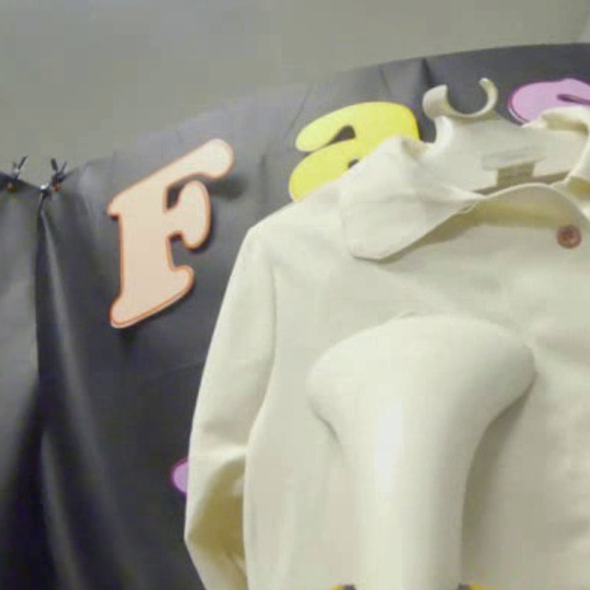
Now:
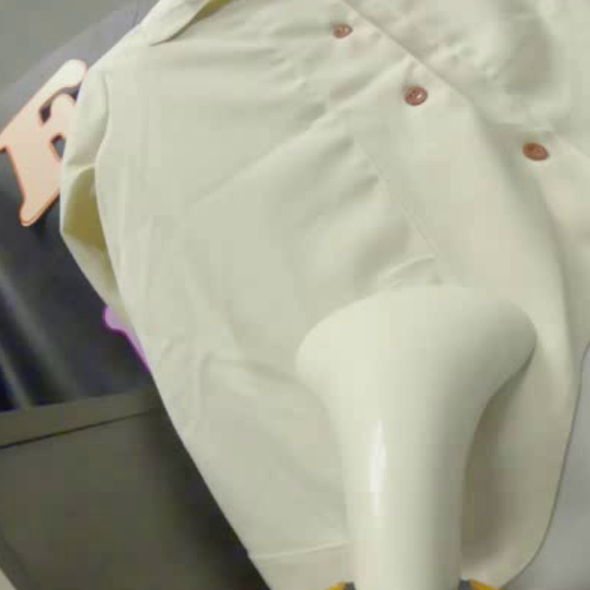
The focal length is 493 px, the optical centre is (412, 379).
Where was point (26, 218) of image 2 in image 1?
[117, 318]
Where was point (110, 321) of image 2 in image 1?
[179, 474]
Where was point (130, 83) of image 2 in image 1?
[314, 313]
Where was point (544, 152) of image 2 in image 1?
out of view
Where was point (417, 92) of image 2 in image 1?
out of view
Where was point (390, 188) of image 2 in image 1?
out of view
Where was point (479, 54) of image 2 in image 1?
out of view
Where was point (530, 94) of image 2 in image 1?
out of view
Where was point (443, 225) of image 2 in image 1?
out of view
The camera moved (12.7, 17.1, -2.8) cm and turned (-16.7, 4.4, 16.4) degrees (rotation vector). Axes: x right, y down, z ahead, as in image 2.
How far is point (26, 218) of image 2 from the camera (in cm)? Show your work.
Same point in image 1: (117, 318)
Lens distortion: too large to triangulate
Depth ≈ 61.9 cm
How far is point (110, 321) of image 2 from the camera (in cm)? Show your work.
Same point in image 1: (179, 474)
Lens distortion: too large to triangulate
Depth ≈ 64.4 cm
